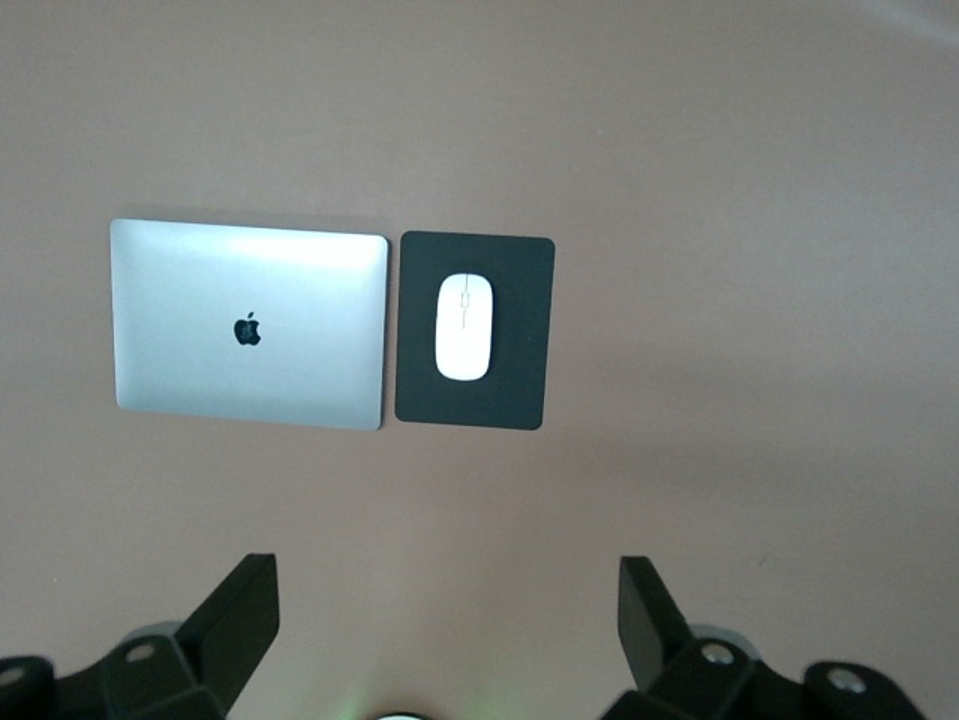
Prompt: From the gripper camera's point of view, where exactly is the laptop? Please answer with x, y, z in m using the axes x right, y up, z forward.
Response: [-0.257, 0.047, 0.631]

Prompt: Along the camera axes (x right, y up, z forward), how far is the mouse from the camera in each direction? Give signed values in m.
Response: [-0.022, 0.043, 0.622]

